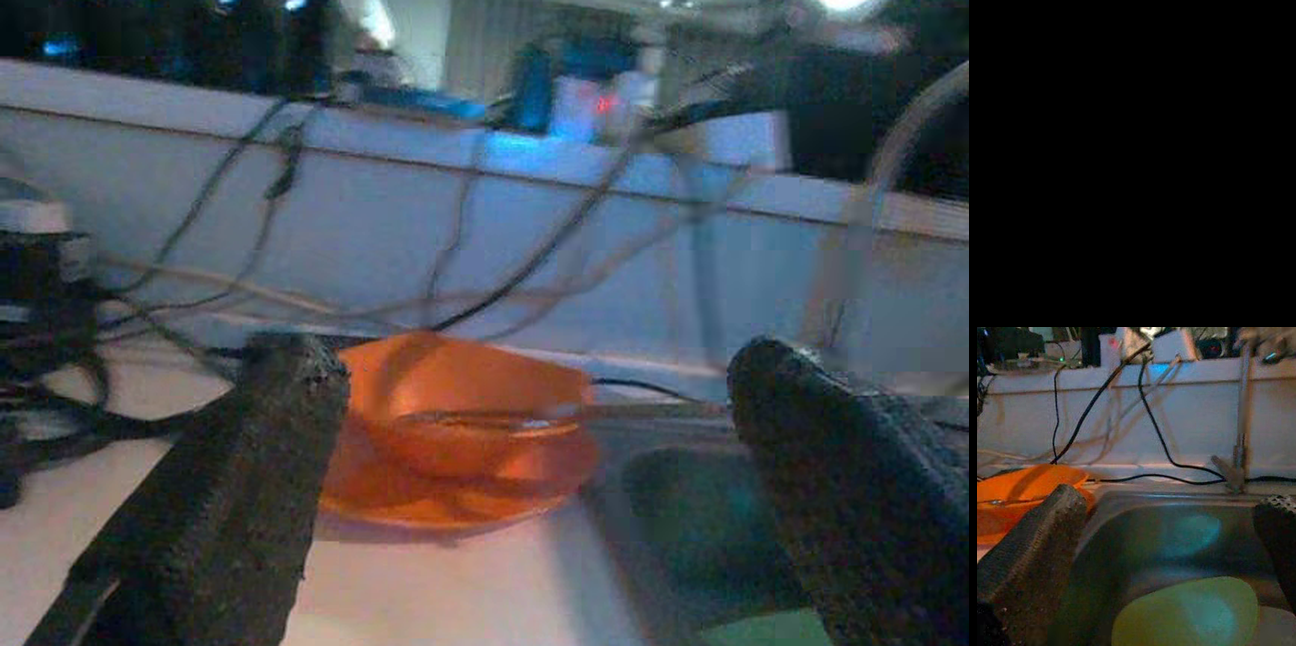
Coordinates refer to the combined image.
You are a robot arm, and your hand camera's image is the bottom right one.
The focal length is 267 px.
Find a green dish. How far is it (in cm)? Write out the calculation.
Location: (1187, 616)
Edge pixels: (1121, 610), (1259, 610)
Span in the image = 1259 - 1121 = 138 px
True span ≈ 22.8 cm
Distance from the camera = focal length × true span / span in the image = 267 × 22.8 / 138 = 44.1 cm
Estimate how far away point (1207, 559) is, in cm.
51.7
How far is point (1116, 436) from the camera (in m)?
0.557
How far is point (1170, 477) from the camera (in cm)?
56.8
